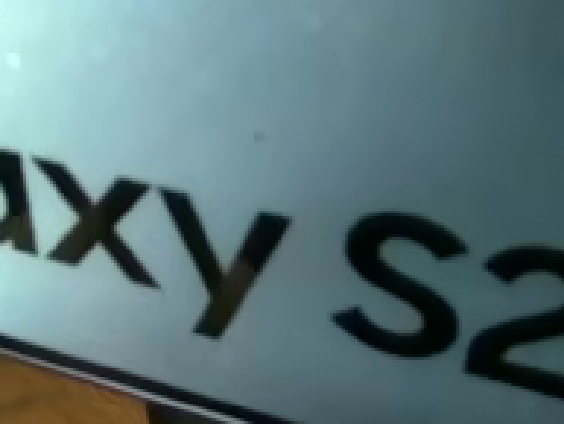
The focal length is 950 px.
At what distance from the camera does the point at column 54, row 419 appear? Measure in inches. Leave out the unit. 17.9
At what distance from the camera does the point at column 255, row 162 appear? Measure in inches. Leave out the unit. 1.8
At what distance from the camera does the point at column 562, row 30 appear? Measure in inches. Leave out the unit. 1.5
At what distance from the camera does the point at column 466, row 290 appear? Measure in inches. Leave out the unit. 1.8
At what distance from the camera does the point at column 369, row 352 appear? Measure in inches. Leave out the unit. 1.9
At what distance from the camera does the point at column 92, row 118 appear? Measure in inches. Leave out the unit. 1.8
